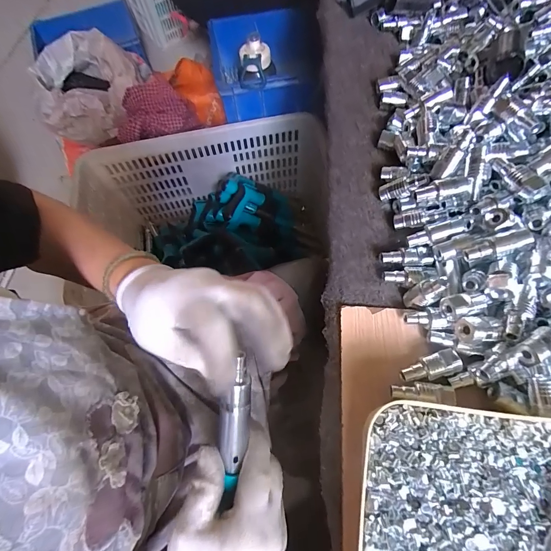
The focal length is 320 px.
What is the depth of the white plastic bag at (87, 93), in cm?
101.7
